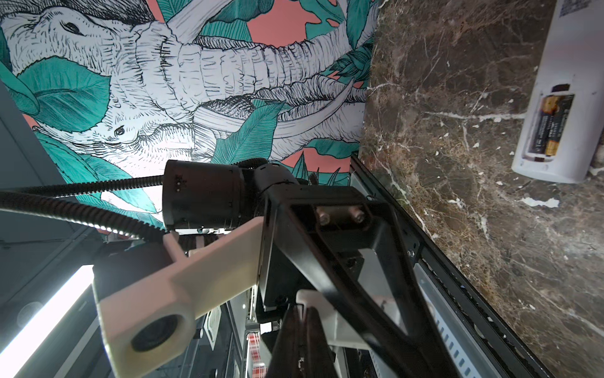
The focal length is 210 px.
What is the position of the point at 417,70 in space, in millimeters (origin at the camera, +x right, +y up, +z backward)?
(212, 212, -380)

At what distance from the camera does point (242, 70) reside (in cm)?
58.0

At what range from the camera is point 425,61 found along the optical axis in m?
0.36

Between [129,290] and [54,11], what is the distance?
74.7 cm

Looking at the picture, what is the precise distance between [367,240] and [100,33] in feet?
2.45

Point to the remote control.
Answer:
(571,55)

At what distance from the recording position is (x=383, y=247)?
107 millimetres

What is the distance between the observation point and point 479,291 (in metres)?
0.29

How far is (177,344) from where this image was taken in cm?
10.5

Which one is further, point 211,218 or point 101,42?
point 101,42

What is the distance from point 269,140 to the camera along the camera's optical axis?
0.68m

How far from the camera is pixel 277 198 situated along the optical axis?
0.354ft

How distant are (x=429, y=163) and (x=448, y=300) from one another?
0.21 meters

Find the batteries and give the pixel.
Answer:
(553,123)

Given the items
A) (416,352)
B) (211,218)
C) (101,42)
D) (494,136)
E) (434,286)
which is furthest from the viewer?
(101,42)

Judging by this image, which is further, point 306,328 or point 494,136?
point 494,136

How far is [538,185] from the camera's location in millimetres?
215

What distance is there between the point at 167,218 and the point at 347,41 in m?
0.63

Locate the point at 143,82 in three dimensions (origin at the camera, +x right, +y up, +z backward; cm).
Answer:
(-41.4, 28.2, -56.1)
